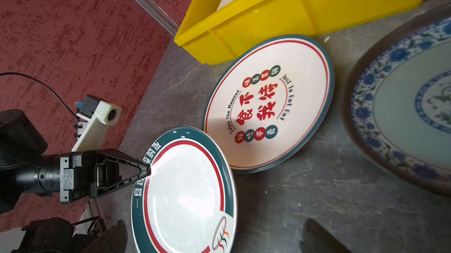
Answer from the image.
Judging by the photo, is the smaller blue-patterned plate @ (407, 101) more to the left or more to the right than the yellow plastic bin @ (311, 5)? right
Hey, if I want the gripper to line up with the yellow plastic bin @ (311, 5), should it head down or up in the picture? up
relative to the yellow plastic bin @ (311, 5), is the smaller blue-patterned plate @ (407, 101) down or up in the photo down
Would the fingertips go beyond being level with the yellow plastic bin @ (311, 5) if the gripper moved 0.4 metres the way it points? Yes.
